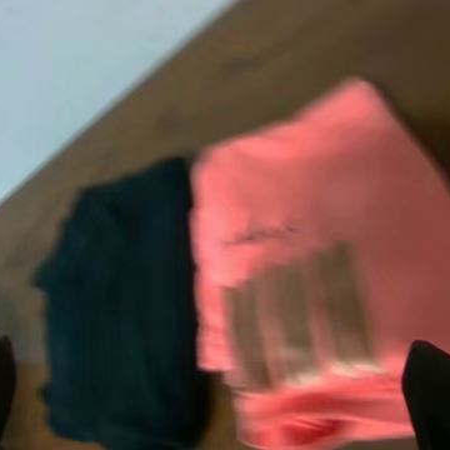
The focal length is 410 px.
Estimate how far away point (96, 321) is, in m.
0.287
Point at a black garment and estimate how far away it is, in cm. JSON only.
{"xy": [125, 393], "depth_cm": 26.0}
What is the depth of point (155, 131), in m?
0.362
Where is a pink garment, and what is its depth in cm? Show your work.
Position in the image: (321, 183)
Opposite edges: (248, 135), (408, 416)
Apparent span = √((408 − 248)² + (416 − 135)²) = 323 px
Actual span ≈ 16.3 cm
Distance = focal length × actual span / apparent span = 410 × 16.3 / 323 = 20.7 cm
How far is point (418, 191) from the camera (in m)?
0.181
